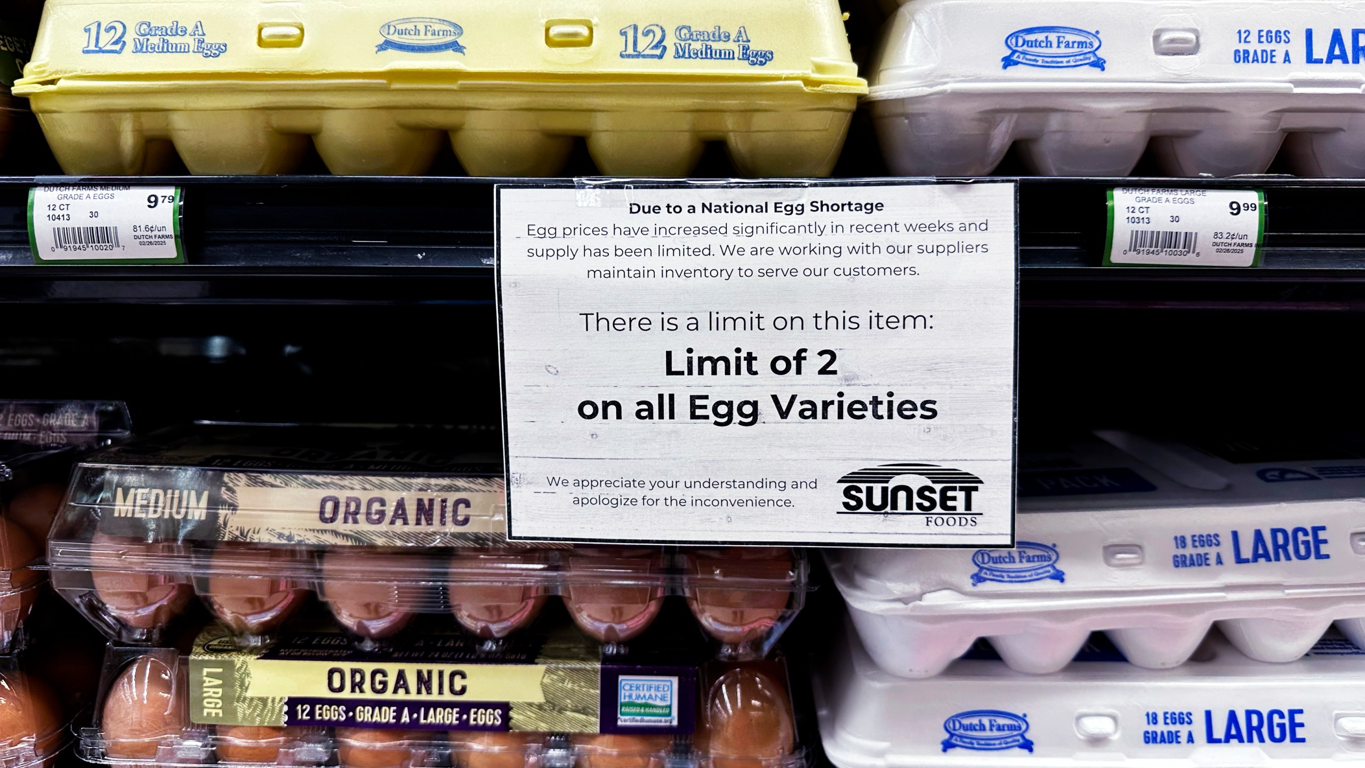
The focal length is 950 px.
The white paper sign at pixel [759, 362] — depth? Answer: 13.3 inches.
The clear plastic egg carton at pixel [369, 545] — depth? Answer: 15.7 inches.
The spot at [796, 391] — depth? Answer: 13.4 inches.
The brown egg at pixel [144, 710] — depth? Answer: 15.8 inches.
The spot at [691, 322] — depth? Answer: 13.2 inches.
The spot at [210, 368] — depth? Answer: 21.2 inches.
